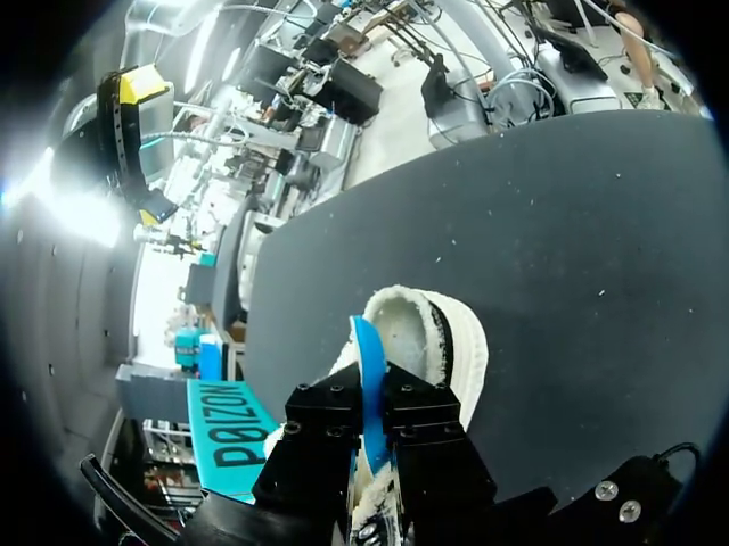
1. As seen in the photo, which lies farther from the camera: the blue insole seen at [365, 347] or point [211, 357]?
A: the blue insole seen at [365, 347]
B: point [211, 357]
B
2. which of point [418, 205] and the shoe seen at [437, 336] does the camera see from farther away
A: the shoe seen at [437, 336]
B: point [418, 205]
B
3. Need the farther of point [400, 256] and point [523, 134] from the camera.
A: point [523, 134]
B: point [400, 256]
B
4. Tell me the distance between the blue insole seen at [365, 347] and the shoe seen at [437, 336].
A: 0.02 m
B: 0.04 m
B
